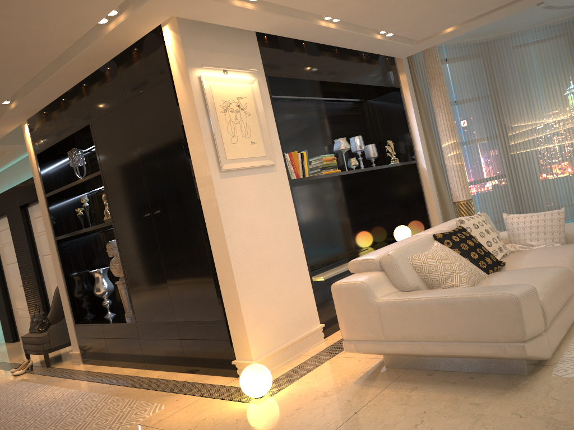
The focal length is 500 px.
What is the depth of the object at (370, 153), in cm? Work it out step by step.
Edge pixels: (369, 144), (374, 166)
True span ≈ 27.7 cm
Apparent span = √((374 - 369)² + (166 - 144)²) = 23 px
Depth = focal length · true span / apparent span = 500 · 27.7 / 23 = 602.2 cm
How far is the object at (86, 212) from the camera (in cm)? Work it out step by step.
Edge pixels: (80, 196), (84, 228)
True span ≈ 34.0 cm
Apparent span = √((84 - 80)² + (228 - 196)²) = 32 px
Depth = focal length · true span / apparent span = 500 · 34.0 / 32 = 531.2 cm
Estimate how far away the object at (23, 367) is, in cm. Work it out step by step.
Edge pixels: (12, 374), (33, 362)
True span ≈ 27.3 cm
Apparent span = √((33 - 12)² + (374 - 362)²) = 24 px
Depth = focal length · true span / apparent span = 500 · 27.3 / 24 = 568.8 cm
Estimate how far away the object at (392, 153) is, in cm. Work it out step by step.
Edge pixels: (387, 140), (394, 163)
True span ≈ 29.0 cm
Apparent span = √((394 - 387)² + (163 - 140)²) = 24 px
Depth = focal length · true span / apparent span = 500 · 29.0 / 24 = 604.2 cm
